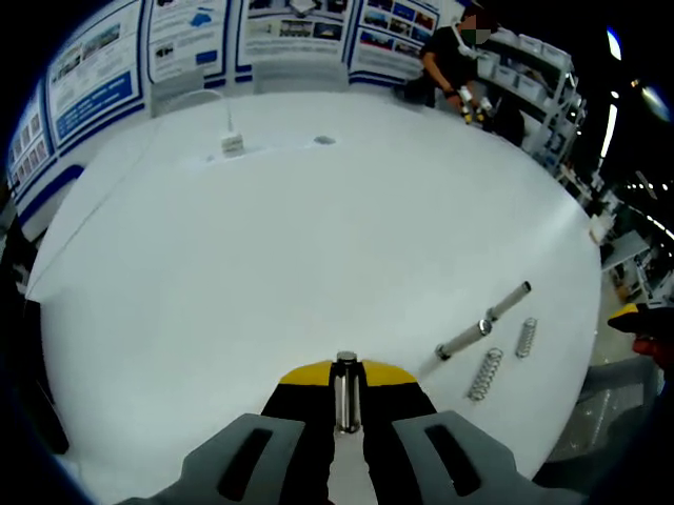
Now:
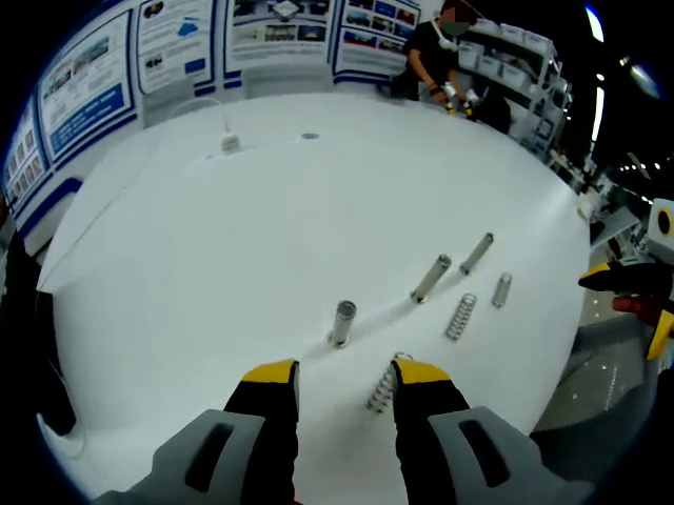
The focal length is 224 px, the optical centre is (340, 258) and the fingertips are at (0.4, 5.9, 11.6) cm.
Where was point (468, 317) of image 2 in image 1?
[493, 374]
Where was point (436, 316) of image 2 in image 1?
[461, 373]
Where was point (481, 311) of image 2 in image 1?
[505, 364]
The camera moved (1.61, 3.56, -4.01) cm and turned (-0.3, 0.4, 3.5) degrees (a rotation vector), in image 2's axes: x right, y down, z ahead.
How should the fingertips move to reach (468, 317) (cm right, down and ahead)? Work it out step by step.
In image 1: (493, 374)
Lens distortion: too large to triangulate
Depth by eye ≈ 18.7 cm
Right of the camera ≈ 12.4 cm
Down from the camera ≈ 5.8 cm
Offset = (right, down, depth) - fingertips = (12.4, 5.8, 18.7) - (0.4, 5.9, 11.6) = (12.0, -0.1, 7.1) cm
Between the fingers? no
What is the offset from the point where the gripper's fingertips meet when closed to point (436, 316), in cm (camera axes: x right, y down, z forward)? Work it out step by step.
In image 1: (461, 373)
Lens distortion: too large to triangulate
Depth by eye ≈ 19.3 cm
Right of the camera ≈ 9.0 cm
Down from the camera ≈ 5.5 cm
Offset = (right, down, depth) - fingertips = (9.0, 5.5, 19.3) - (0.4, 5.9, 11.6) = (8.6, -0.4, 7.7) cm
Between the fingers? no
